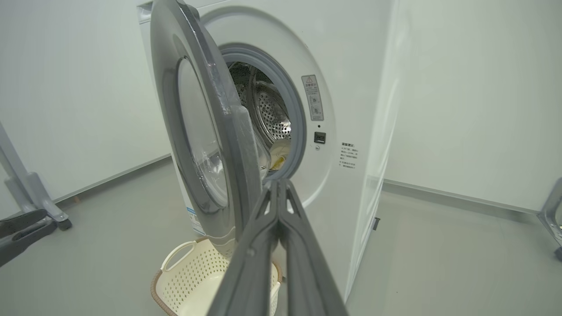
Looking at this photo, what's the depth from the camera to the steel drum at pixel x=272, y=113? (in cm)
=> 80.0 cm
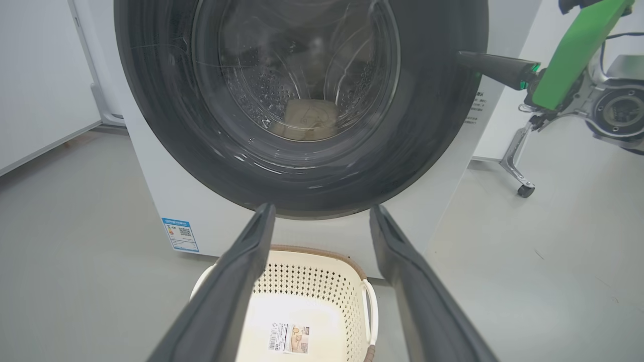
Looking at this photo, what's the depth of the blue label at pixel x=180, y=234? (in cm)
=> 56.9 cm
